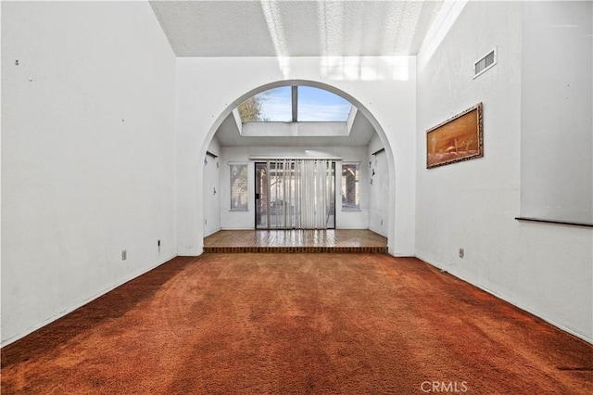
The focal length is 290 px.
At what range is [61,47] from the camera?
7.68 feet

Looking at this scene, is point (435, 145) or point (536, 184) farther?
point (435, 145)

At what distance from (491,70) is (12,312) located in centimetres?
440

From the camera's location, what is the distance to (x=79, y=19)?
2545 mm

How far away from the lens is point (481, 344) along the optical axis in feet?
6.15

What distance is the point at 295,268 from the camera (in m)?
3.88

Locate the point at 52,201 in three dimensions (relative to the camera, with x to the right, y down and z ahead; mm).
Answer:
(-1871, 32, 2219)

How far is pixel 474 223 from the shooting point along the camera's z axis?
10.2 feet

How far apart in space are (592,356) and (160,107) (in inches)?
196

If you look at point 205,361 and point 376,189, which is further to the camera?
point 376,189

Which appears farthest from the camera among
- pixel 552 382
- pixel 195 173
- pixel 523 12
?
pixel 195 173

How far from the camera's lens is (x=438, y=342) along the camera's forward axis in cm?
190

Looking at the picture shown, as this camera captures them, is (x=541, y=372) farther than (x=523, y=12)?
No

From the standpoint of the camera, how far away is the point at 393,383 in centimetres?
149

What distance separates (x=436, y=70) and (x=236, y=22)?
112 inches

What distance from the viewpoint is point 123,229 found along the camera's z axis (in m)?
3.21

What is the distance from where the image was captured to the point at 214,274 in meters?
3.57

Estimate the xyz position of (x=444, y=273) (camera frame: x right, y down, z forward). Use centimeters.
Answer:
(182, 94, 357)

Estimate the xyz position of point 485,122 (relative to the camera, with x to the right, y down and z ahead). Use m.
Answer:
(1.92, -0.76, 2.94)

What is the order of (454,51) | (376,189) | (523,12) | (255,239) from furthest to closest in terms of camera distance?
(376,189) → (255,239) → (454,51) → (523,12)

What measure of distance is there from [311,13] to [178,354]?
4.16 metres

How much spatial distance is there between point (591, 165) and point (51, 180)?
435cm

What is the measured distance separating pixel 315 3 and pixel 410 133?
2352mm
